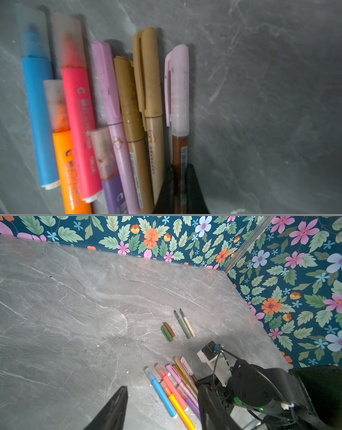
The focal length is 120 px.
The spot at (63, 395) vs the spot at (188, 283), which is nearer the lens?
the spot at (63, 395)
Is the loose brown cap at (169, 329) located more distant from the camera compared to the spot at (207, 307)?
no
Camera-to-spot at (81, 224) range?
approximately 17.8 in
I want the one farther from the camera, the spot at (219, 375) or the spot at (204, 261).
the spot at (204, 261)
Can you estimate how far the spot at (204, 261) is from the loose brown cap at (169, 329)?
approximately 22.9 in
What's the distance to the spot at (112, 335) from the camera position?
approximately 13.9 in
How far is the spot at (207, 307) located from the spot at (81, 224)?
approximately 23.6 in
